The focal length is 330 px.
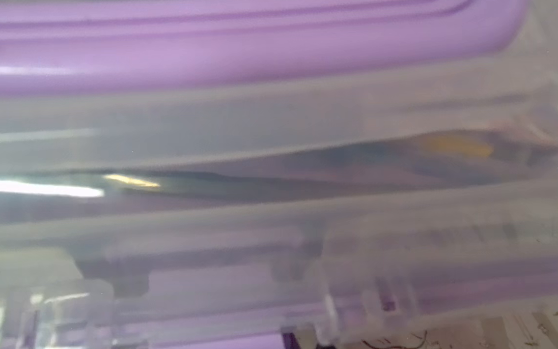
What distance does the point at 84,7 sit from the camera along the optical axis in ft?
0.169

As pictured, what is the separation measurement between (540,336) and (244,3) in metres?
0.187

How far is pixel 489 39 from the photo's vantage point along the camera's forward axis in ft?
0.233

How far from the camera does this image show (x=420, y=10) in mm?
67

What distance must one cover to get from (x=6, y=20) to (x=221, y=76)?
37 mm

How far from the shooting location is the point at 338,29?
62 mm

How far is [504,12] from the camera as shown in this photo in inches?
2.81

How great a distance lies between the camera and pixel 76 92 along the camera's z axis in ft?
0.171

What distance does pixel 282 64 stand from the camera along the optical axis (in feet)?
0.198

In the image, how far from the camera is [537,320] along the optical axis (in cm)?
17.2

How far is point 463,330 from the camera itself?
0.163 m

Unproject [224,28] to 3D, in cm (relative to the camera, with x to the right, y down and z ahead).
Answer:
(-1.0, -2.4, 5.6)

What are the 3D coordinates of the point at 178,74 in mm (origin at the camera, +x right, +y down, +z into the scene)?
(-18, -16, 55)

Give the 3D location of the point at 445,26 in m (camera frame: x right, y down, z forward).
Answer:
(0.030, -0.026, 0.068)
